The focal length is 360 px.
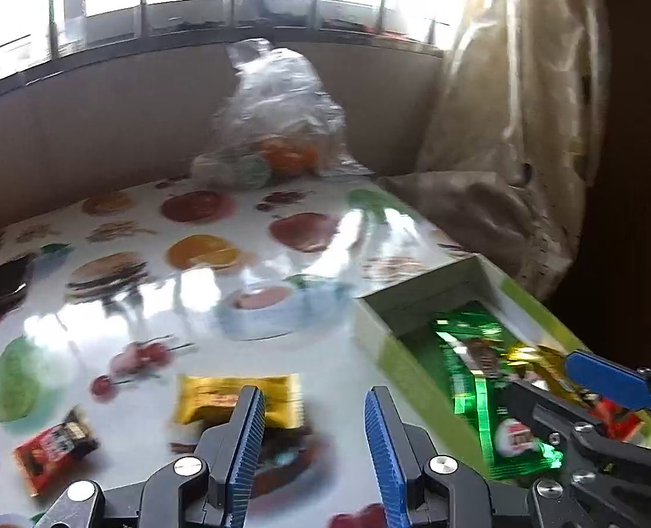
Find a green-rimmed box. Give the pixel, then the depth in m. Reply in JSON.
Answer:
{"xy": [408, 364], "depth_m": 0.223}

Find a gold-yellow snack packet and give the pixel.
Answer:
[230, 396]

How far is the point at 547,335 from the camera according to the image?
27.2 cm

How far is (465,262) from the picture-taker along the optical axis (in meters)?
0.323

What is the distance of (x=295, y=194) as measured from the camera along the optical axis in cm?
47.6

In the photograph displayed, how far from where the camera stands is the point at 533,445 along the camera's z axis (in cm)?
16.5

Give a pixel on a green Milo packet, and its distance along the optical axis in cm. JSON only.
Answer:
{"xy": [479, 388], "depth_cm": 19.6}

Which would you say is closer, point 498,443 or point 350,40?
point 498,443

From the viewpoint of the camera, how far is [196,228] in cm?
39.3

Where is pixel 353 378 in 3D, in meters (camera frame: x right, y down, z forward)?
(0.020, 0.081, 0.249)

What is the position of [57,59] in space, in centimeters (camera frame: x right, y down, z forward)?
(-37.8, -31.6, 35.5)

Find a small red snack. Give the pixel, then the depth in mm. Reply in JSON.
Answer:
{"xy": [55, 450], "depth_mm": 159}

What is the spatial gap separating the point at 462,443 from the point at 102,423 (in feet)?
0.777

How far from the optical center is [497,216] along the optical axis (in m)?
0.627

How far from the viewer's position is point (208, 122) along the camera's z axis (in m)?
0.518

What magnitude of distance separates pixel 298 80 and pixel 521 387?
0.411 meters

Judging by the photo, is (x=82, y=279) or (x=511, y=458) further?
(x=82, y=279)

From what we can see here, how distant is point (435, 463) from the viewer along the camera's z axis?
0.074 metres

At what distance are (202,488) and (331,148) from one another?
437mm

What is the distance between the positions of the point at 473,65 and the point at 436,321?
0.605 meters

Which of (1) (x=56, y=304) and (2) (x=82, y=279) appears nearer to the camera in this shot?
(1) (x=56, y=304)
